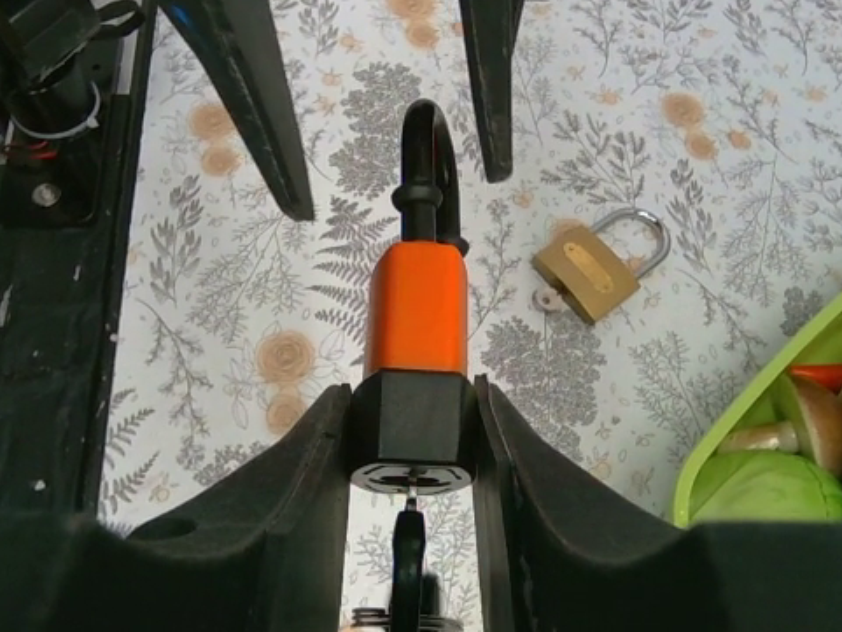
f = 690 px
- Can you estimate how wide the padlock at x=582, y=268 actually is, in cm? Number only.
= 6.5
